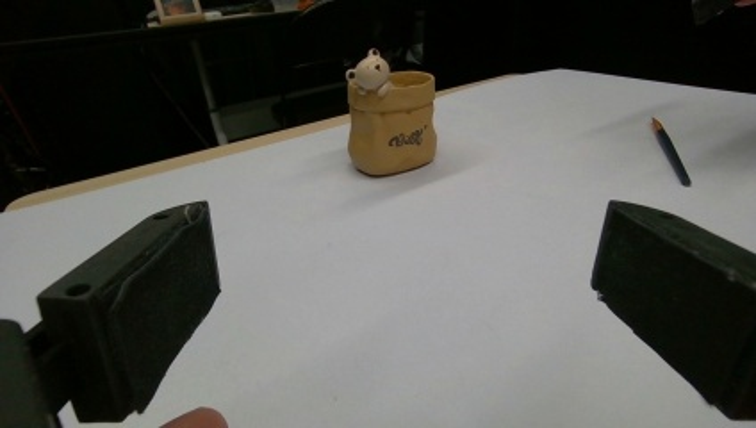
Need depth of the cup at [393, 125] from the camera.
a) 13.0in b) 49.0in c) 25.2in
a

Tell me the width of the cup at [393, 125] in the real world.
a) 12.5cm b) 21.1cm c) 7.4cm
c

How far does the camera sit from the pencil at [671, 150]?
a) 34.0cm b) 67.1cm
a

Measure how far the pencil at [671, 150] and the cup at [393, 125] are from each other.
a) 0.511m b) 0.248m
b

